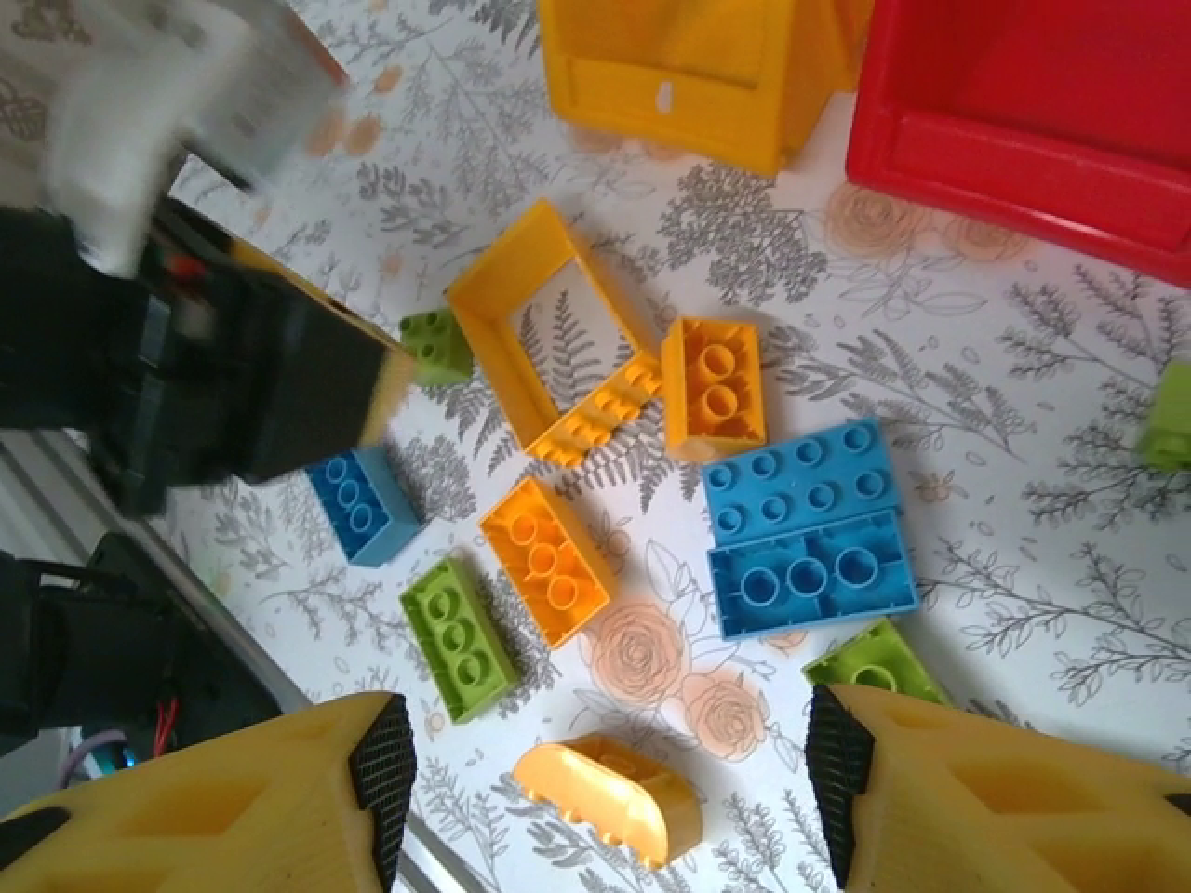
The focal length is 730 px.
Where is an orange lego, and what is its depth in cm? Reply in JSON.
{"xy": [602, 782], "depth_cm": 24.2}
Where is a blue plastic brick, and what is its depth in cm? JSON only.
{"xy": [369, 512], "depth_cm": 33.5}
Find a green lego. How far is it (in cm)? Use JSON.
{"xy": [473, 670], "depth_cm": 30.4}
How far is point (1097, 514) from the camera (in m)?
0.222
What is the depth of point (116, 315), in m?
0.181
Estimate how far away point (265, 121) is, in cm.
18.2
